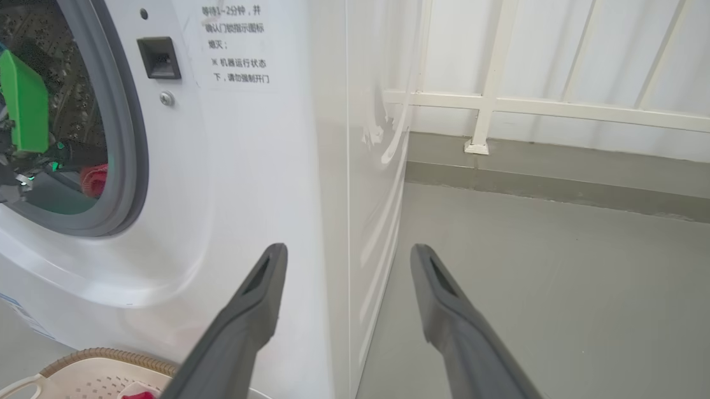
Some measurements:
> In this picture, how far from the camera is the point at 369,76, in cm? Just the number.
21.1
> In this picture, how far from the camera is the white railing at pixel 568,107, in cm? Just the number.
88.5
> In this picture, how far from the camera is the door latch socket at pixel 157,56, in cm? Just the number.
16.3
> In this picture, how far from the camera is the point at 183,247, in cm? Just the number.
25.0
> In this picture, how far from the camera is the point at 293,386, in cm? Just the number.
29.0
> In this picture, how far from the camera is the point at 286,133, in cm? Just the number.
14.7
